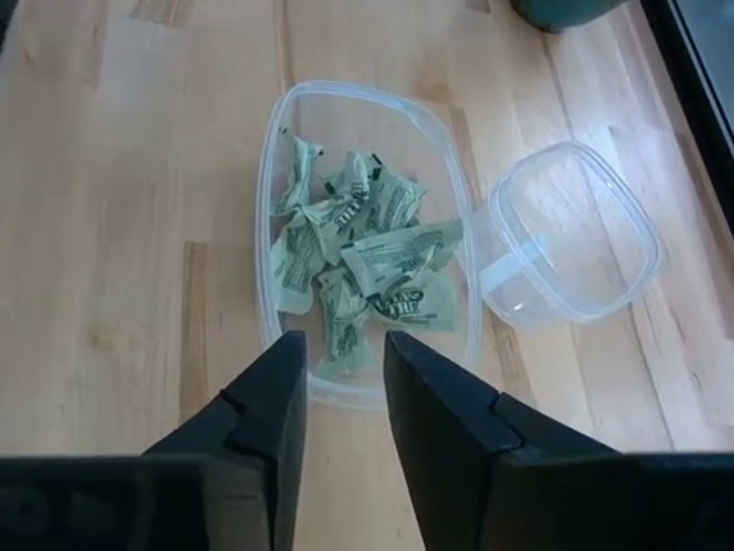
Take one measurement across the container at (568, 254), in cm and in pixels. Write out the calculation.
True span ≈ 8.2 cm
Edges: (518, 164), (596, 318)
Apparent span = √((596 − 518)² + (318 − 164)²) = 173 px
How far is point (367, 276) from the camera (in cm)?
22.1
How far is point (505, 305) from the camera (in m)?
0.261
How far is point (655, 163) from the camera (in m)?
0.376
